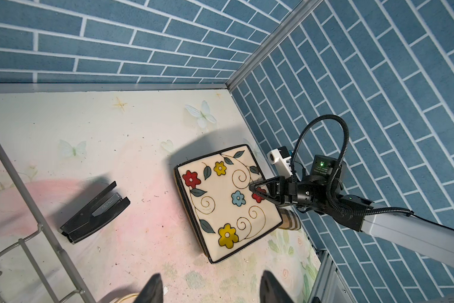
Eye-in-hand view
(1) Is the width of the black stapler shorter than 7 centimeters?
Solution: yes
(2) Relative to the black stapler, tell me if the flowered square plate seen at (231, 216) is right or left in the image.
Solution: right
